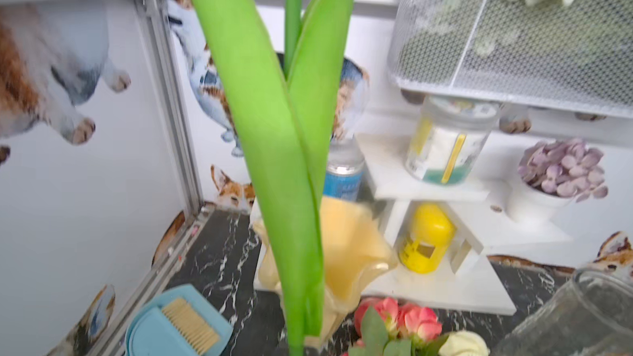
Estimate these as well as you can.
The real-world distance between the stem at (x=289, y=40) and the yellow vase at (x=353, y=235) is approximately 26 cm.
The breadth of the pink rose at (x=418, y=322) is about 6 cm.
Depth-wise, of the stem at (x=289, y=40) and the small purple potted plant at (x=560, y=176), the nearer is the stem.
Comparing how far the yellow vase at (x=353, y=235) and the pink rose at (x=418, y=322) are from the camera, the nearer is the yellow vase.
